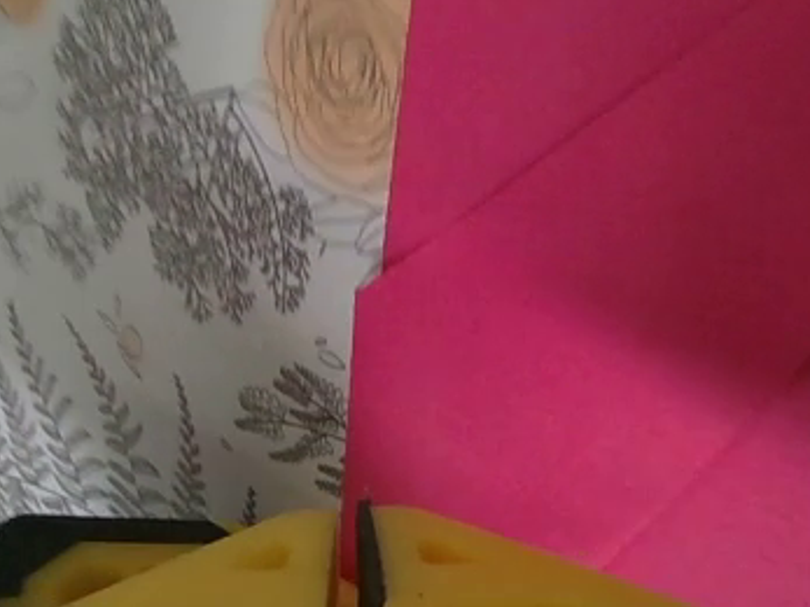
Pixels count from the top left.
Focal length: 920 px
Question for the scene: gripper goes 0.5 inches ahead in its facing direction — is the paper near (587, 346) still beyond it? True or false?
true
